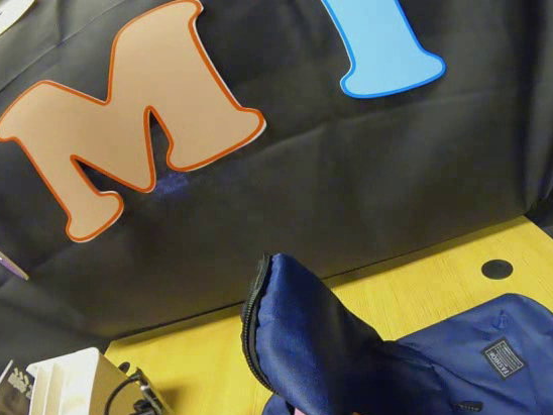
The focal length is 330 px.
> Can you tell me which is farther away, the point at column 416, row 77 or the point at column 381, row 207?
The point at column 381, row 207
> From the camera, how far is the point at column 289, row 137?
0.399 meters
> What's the distance to the point at column 197, row 250 from the camera position?
0.469 meters
> Is the camera closer to the point at column 502, row 91 than to the point at column 461, row 272? Write 1 for yes and 0 for no.
1
> How far does the camera sit from the point at column 68, row 241?
0.442 meters
> For the log: distance between the point at column 381, row 207 and the point at column 289, row 137?
0.173 meters
